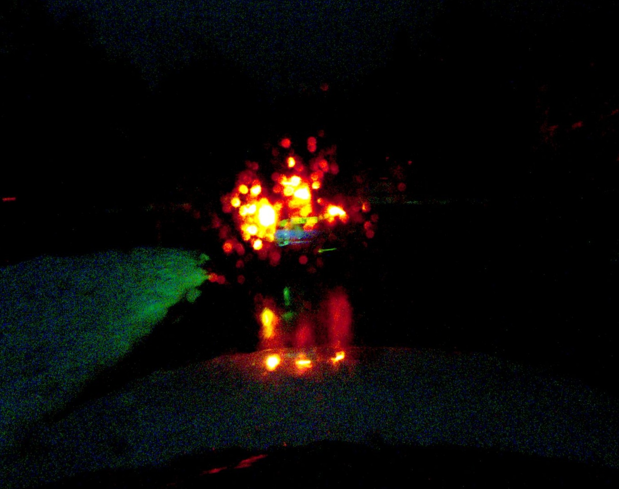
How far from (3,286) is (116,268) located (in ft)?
4.67

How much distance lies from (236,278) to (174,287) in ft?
4.67

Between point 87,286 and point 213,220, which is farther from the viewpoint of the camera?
point 213,220

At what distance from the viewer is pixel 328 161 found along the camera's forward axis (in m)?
7.66

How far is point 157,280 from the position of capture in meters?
6.43

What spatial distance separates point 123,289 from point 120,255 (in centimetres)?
326

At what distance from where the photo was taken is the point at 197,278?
268 inches

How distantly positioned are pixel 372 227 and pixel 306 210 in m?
6.11

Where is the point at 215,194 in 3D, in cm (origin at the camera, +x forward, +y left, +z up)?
(4621, 1000, 543)

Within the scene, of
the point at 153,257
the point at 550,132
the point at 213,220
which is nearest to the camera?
the point at 153,257

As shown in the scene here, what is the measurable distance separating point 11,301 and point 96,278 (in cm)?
123

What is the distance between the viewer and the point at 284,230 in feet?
26.1

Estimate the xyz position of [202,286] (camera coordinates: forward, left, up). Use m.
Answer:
(6.64, 1.57, -0.57)

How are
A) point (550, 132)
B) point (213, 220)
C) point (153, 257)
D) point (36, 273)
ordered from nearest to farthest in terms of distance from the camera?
point (36, 273) < point (153, 257) < point (213, 220) < point (550, 132)

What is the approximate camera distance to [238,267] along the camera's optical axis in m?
7.94

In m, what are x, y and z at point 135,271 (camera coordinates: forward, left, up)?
(7.21, 2.76, -0.37)

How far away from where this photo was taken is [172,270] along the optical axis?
7.17 m

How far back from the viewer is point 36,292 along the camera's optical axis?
18.9ft

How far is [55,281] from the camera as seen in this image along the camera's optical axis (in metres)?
6.36

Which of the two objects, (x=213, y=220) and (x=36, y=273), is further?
(x=213, y=220)

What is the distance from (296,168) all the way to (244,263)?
203 cm

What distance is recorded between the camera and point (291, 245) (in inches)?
312
